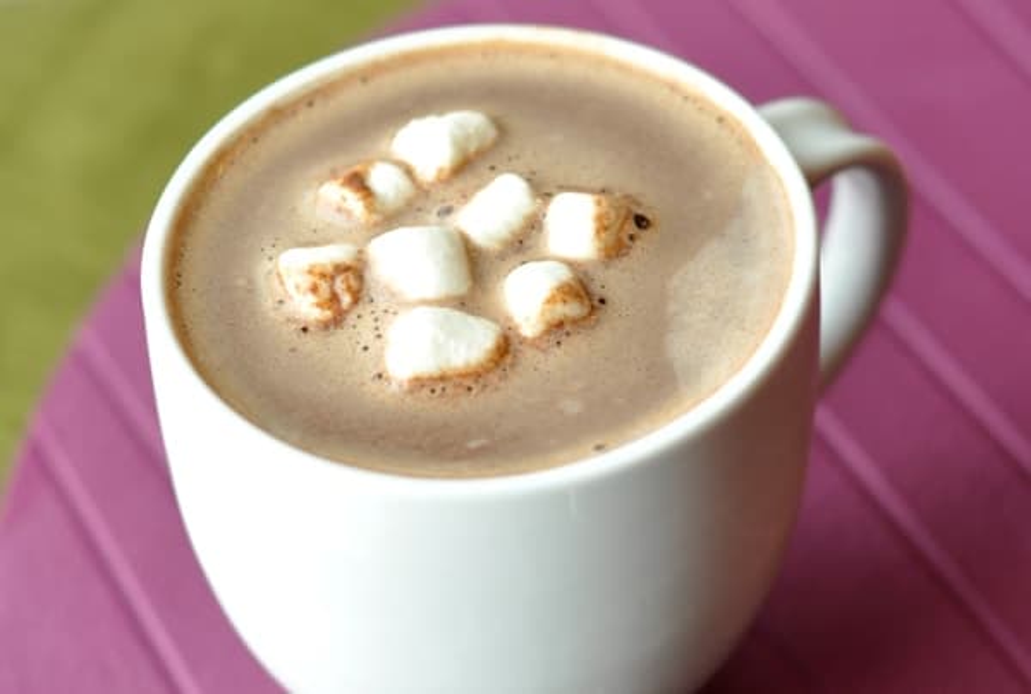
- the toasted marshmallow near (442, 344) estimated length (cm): 1.4
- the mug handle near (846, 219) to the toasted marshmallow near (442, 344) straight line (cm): 8.6
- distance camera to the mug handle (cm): 37.6
